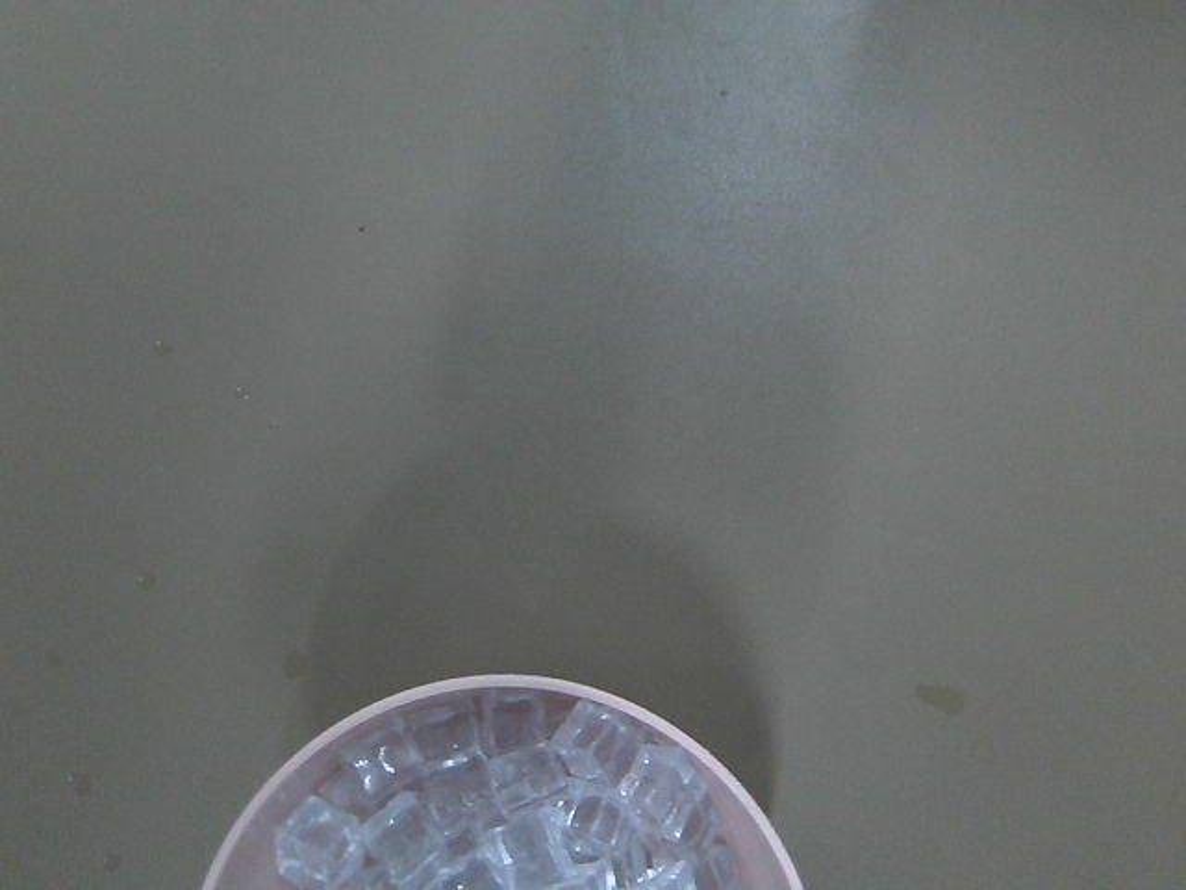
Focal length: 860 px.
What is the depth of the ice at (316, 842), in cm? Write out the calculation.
Real size ≈ 2.8 cm
Opposite edges: (277, 842), (360, 842)
Size in pixels = 360 - 277 = 83 px
Distance = focal length × real size / size in pixels = 860 × 2.8 / 83 = 29.0 cm
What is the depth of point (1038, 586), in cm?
37.3
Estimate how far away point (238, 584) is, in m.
0.367
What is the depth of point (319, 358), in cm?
37.7
